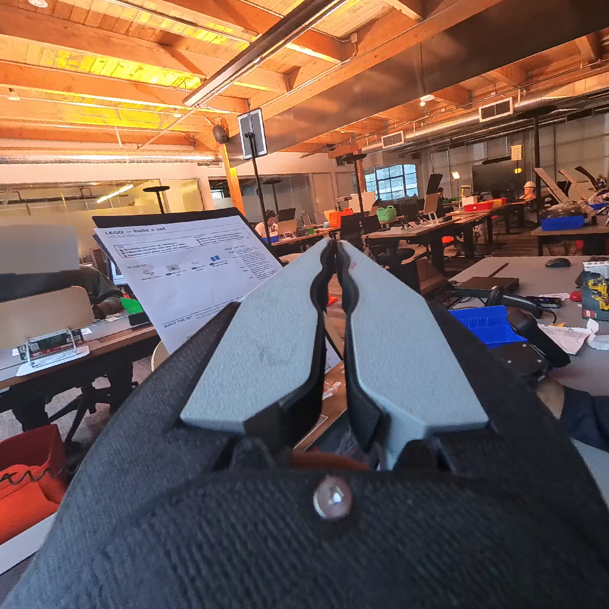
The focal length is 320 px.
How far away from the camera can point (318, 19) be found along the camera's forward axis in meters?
2.910

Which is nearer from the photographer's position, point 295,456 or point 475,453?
point 475,453

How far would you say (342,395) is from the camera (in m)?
0.479

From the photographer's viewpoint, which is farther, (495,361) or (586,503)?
(495,361)

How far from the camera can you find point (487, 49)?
3.067 meters

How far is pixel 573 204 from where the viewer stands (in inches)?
93.43

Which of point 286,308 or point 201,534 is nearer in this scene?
point 201,534

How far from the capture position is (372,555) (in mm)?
47

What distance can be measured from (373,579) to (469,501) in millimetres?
18

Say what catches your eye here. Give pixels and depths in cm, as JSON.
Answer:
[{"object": "pale counter", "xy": [597, 367], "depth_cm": 63.8}, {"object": "wooden beamed ceiling", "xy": [160, 33], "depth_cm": 370.8}, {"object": "propped sheet", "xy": [185, 271], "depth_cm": 57.3}]

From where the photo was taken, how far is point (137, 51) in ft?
12.353

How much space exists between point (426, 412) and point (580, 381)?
0.765 m

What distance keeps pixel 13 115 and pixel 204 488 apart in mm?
7136

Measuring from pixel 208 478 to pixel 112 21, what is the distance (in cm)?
496.4

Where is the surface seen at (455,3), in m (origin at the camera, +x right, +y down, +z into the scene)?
(1.691, -3.346, 3.099)

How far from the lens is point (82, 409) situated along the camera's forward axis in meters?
2.287

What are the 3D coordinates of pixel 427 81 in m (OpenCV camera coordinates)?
(1.548, -2.788, 3.616)

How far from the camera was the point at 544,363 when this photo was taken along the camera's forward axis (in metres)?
0.473
